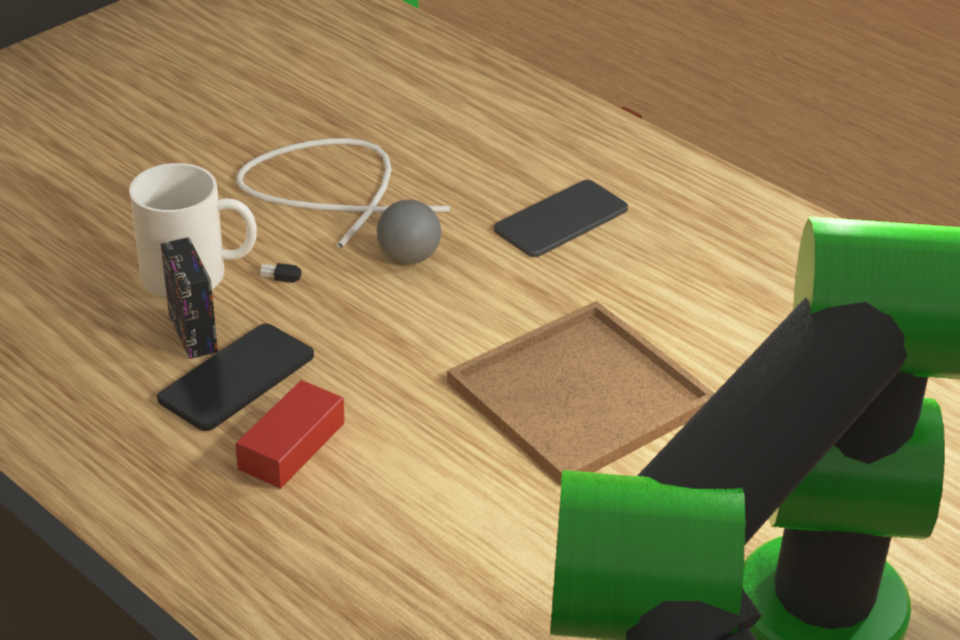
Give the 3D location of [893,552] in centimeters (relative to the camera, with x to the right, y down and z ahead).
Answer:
(35.4, 19.9, 146.3)

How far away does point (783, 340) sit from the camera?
45.26 inches

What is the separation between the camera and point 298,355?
1.637m

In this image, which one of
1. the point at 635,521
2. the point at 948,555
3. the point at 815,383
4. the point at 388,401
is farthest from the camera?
the point at 388,401

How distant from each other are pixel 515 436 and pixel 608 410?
98 mm

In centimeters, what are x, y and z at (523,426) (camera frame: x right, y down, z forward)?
(4.0, 9.8, 157.3)

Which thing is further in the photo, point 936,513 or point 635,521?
point 936,513

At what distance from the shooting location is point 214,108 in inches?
78.59

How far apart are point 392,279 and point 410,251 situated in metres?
0.038

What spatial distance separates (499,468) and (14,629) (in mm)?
438

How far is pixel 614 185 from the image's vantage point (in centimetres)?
189.0

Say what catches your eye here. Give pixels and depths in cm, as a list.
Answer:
- plug [282,272]: 173.2 cm
- tray [580,391]: 161.3 cm

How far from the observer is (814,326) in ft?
3.767

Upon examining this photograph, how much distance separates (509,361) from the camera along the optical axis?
164.5 cm

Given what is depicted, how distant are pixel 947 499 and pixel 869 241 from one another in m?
0.431

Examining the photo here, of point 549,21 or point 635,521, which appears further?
point 549,21

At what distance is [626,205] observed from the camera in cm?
184.6

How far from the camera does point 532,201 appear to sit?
6.109ft
